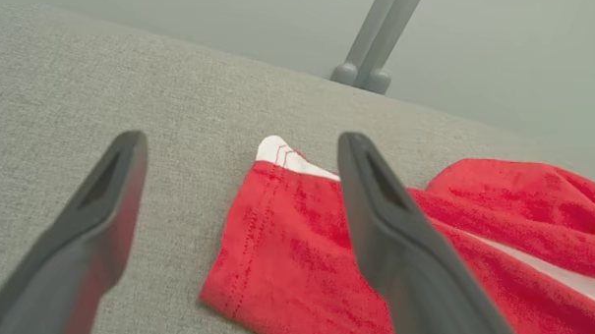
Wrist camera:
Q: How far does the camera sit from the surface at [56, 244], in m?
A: About 0.074 metres.
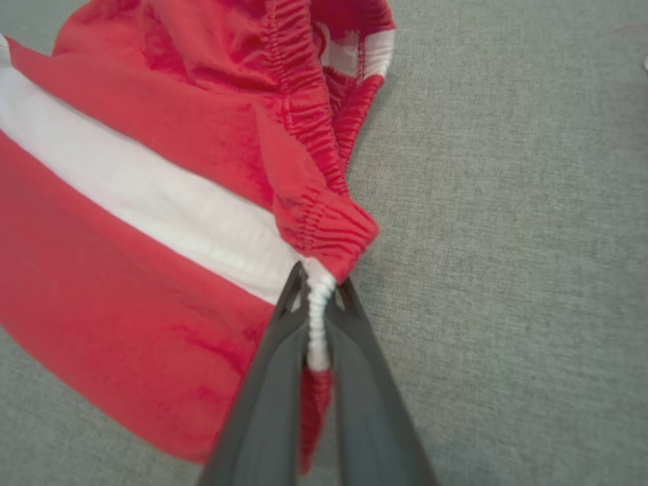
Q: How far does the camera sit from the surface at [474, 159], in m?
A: About 0.137 metres.
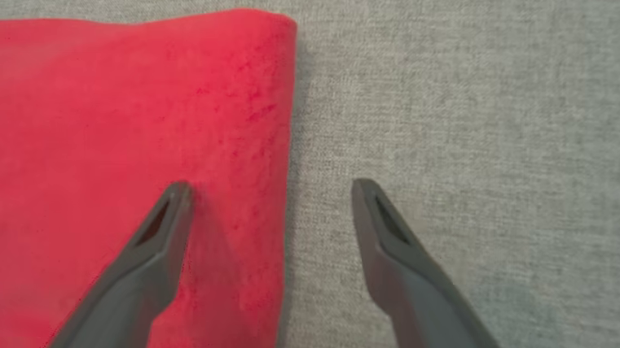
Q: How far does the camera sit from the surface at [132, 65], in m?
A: About 0.142 metres.
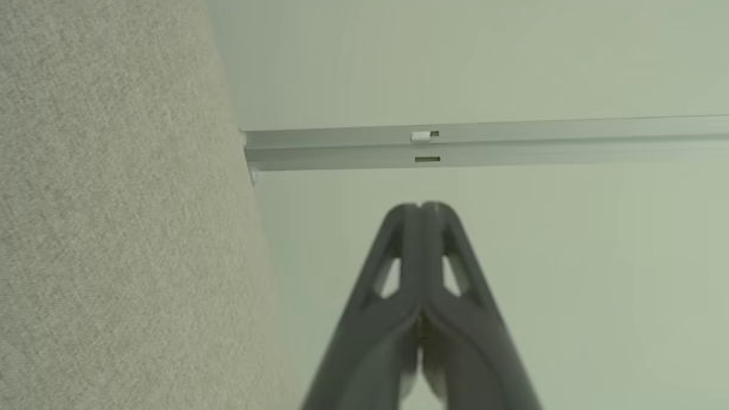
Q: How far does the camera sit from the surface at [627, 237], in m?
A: About 0.768 metres.
